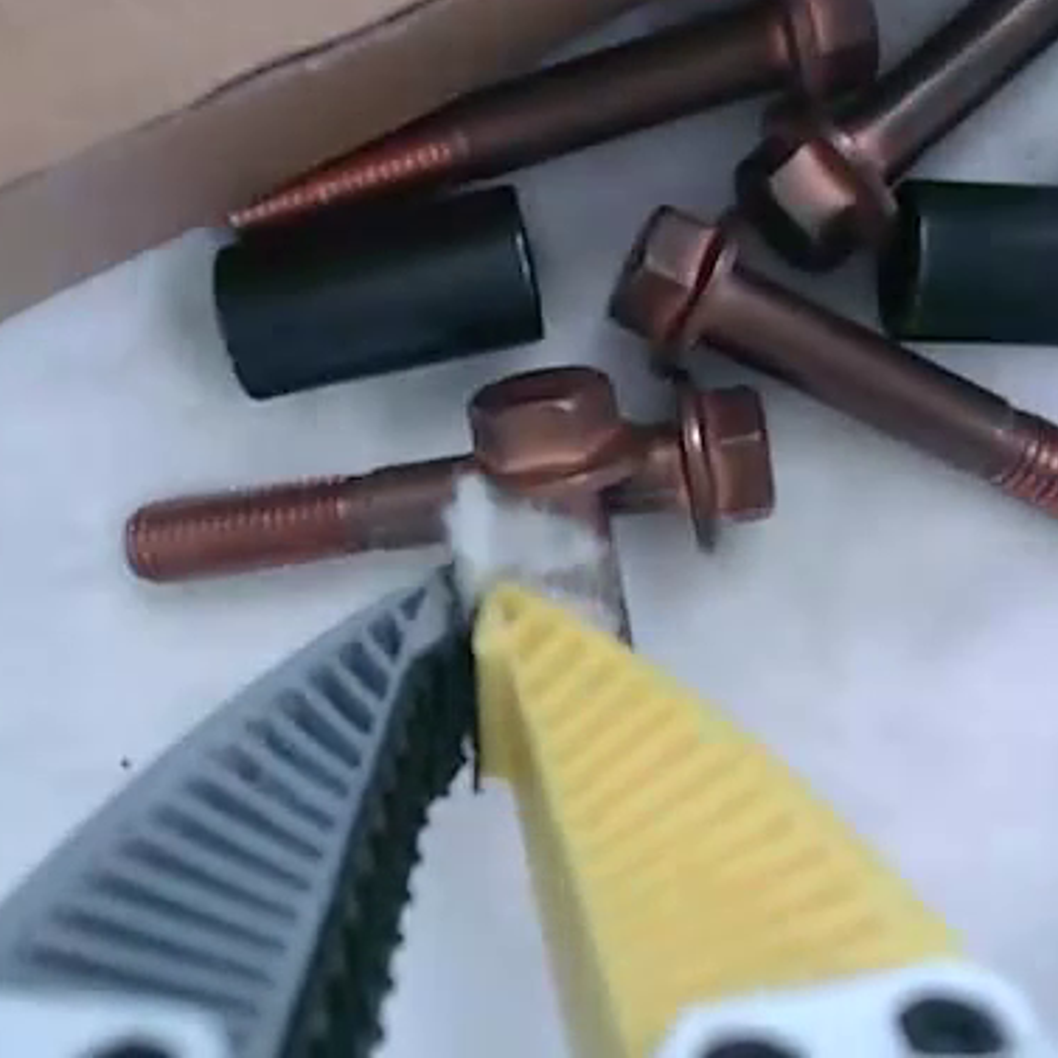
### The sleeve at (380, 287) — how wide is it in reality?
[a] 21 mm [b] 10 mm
a

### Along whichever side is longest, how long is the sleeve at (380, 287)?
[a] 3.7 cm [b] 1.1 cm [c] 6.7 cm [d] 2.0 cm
a

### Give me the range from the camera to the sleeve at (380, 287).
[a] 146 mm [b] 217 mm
a

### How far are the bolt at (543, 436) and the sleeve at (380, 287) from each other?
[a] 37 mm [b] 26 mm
b

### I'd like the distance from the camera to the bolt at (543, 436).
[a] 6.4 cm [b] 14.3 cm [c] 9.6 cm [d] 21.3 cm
b

